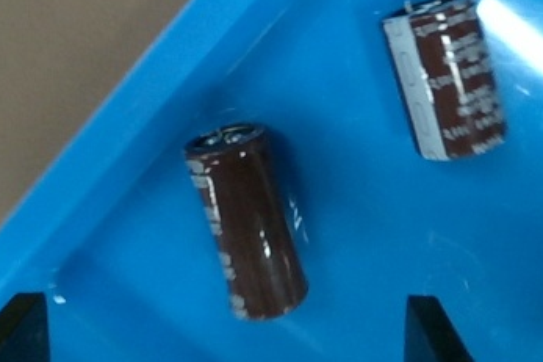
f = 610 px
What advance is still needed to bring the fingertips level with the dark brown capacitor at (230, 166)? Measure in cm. 3.0 cm
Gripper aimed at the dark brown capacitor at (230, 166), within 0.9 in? nope
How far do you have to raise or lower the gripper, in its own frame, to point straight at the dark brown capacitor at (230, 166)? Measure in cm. up: 3.9 cm
